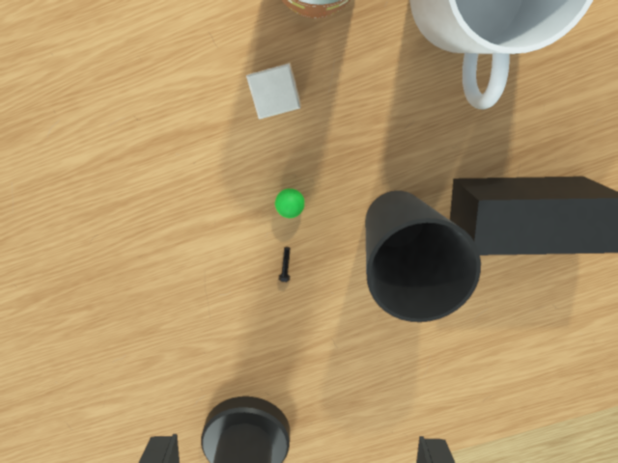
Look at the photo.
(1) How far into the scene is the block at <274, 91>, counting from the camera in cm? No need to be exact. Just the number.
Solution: 36
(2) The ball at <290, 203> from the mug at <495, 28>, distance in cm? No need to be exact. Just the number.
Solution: 21
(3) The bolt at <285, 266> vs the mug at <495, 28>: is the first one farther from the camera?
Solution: yep
